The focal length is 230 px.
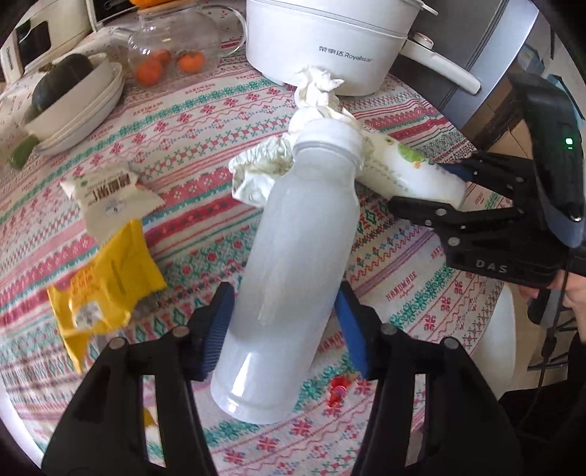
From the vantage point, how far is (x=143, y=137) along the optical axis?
0.20 meters

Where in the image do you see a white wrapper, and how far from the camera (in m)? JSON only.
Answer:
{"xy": [110, 190], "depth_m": 0.133}

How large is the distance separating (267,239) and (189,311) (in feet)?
0.30

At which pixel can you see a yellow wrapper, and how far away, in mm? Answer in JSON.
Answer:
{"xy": [106, 289], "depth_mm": 97}

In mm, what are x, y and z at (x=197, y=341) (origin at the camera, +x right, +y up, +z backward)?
(-31, -39, -69)

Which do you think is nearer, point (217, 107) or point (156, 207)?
point (156, 207)

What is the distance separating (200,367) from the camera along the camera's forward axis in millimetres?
62

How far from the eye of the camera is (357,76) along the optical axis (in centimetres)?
21.1

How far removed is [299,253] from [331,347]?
3.82 inches

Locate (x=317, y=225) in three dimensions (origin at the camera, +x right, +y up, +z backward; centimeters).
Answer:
(1.4, 0.2, -9.0)

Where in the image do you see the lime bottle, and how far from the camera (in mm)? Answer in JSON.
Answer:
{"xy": [403, 172], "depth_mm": 145}

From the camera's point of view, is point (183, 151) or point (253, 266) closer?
point (253, 266)

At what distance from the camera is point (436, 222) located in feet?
0.40

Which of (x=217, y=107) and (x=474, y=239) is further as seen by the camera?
(x=217, y=107)

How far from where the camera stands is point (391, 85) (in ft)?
0.97

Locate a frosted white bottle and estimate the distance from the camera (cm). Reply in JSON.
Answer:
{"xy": [293, 264], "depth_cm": 8.9}

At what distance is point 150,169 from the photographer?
0.591ft

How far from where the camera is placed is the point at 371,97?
27.2 cm

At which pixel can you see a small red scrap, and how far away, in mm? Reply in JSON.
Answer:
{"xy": [337, 392], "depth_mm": 129}

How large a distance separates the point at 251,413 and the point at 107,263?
0.12 m

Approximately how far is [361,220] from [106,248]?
19.9 cm

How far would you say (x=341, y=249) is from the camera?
9.8cm
